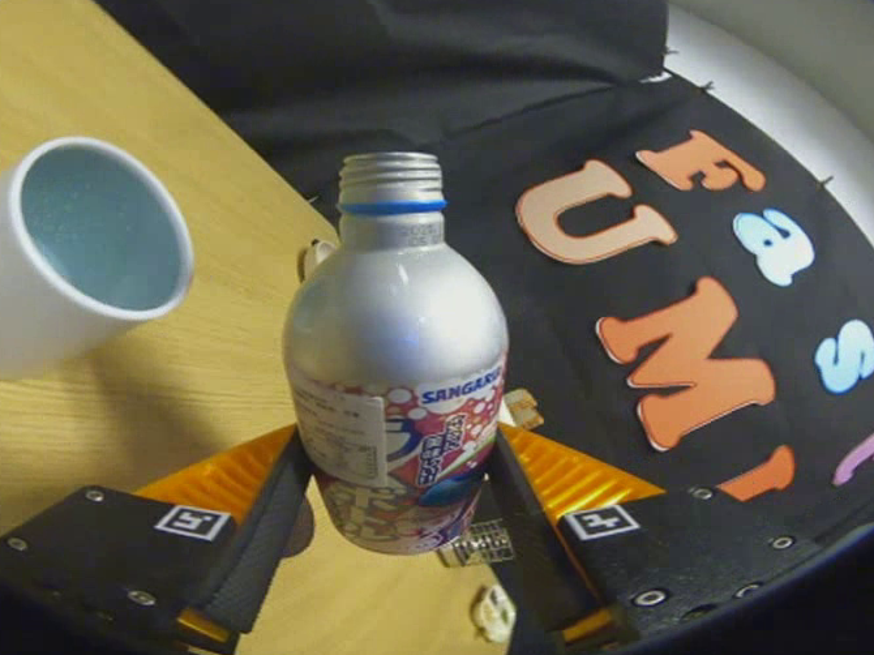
> Can the hand, opened 30 mm, get around the aluminium juice bottle @ (397, 343)?
No.
> Say the depth of the aluminium juice bottle @ (397, 343).
98 mm.
> Give an estimate of the distance between the aluminium juice bottle @ (397, 343) and the wooden worktop @ (64, 422).
142 mm.
